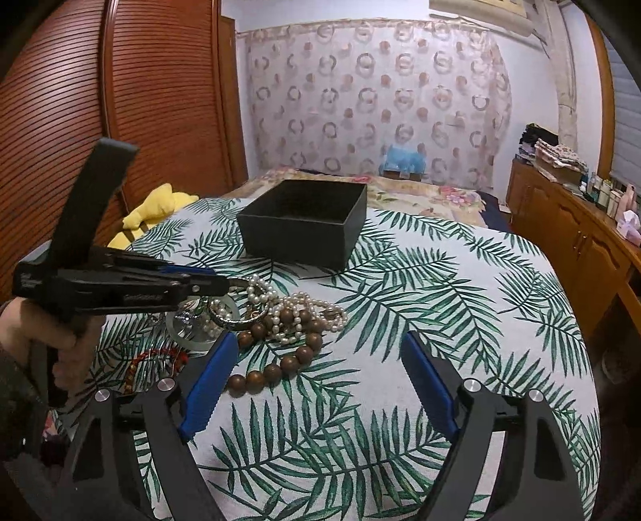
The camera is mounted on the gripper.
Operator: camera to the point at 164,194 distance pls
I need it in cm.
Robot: Approximately 65.7 centimetres.
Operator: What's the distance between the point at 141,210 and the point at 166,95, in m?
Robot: They're about 0.646 metres apart.
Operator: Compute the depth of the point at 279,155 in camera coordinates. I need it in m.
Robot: It's 2.181 metres away.
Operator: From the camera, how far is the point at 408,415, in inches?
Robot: 5.5 inches or so.
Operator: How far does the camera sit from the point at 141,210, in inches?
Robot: I'd say 24.0 inches.
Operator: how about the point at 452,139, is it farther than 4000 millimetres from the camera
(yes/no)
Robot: No
